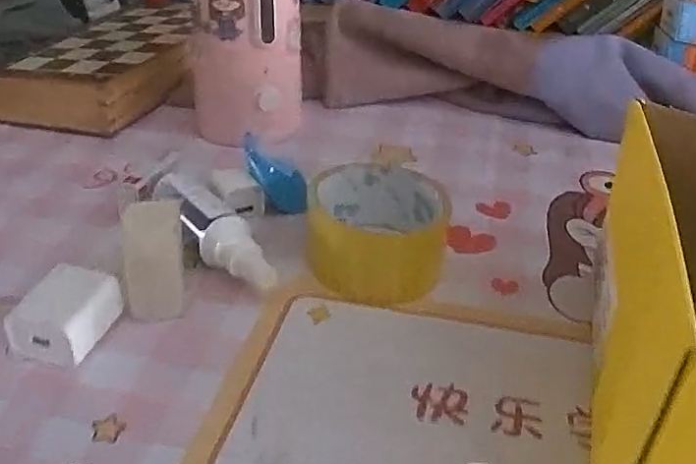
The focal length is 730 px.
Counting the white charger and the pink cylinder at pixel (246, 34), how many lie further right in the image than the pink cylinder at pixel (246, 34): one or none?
None

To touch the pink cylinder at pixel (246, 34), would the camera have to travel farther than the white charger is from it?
Yes

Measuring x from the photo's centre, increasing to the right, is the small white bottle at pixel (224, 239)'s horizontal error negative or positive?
Negative

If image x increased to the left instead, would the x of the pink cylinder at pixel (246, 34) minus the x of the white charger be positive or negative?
Negative

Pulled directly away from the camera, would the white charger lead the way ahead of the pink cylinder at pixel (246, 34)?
No

